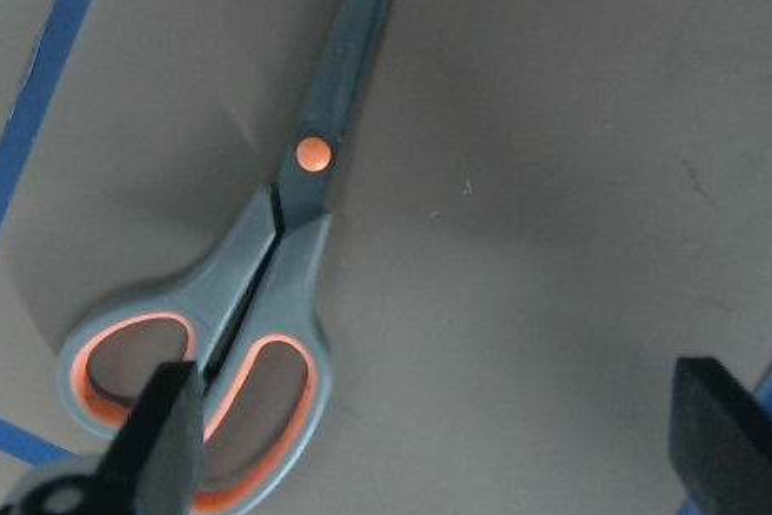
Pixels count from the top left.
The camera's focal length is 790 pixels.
<question>Please say if the whole scissors at pixel (244, 301) is on the left or right of the tool.</question>
<answer>Left, judging by the image.</answer>
